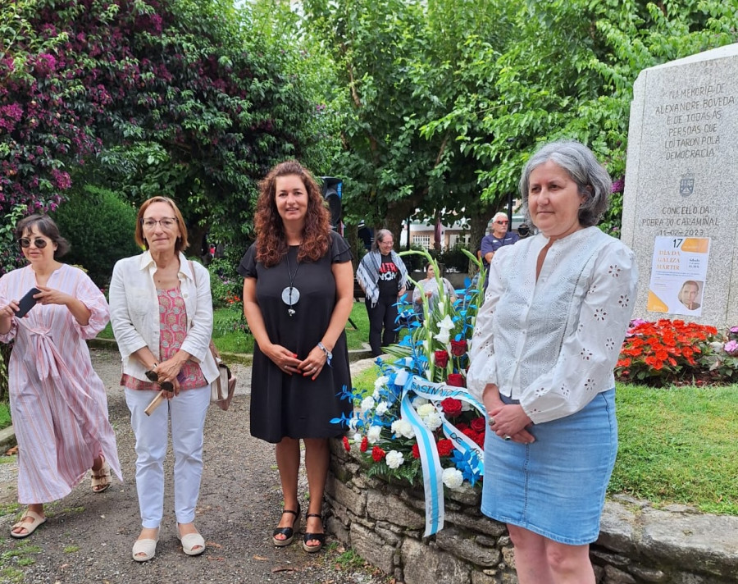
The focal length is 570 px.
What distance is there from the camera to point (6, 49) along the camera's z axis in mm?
5020

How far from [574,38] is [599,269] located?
945 centimetres

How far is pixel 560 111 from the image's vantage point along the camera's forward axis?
9875 millimetres

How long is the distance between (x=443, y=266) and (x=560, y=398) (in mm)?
19024

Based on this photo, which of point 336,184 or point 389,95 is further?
point 389,95

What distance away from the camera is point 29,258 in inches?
133

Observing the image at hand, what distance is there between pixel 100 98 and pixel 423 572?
17.9 feet

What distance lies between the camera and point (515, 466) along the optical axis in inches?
75.4

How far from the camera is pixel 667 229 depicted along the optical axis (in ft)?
17.3

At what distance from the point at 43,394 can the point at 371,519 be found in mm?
2096

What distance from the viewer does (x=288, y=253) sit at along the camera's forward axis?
2998 mm

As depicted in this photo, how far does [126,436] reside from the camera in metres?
5.04

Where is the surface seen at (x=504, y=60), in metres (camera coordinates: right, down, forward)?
(2.44, -4.17, 10.27)

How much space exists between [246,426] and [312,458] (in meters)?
2.35

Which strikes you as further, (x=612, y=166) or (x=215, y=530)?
(x=612, y=166)

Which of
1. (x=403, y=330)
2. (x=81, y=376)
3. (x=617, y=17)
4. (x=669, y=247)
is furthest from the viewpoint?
(x=617, y=17)

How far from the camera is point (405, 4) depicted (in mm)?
13375

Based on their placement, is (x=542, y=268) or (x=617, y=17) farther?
(x=617, y=17)

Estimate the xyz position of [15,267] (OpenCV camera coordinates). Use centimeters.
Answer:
(-317, -22, 513)

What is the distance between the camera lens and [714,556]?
6.61 feet

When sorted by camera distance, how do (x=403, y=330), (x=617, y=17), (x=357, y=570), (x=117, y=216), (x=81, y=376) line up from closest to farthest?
(x=357, y=570)
(x=81, y=376)
(x=403, y=330)
(x=617, y=17)
(x=117, y=216)

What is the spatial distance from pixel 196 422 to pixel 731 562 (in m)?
2.44

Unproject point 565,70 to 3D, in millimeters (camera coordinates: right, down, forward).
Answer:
(3455, -3888, 10039)
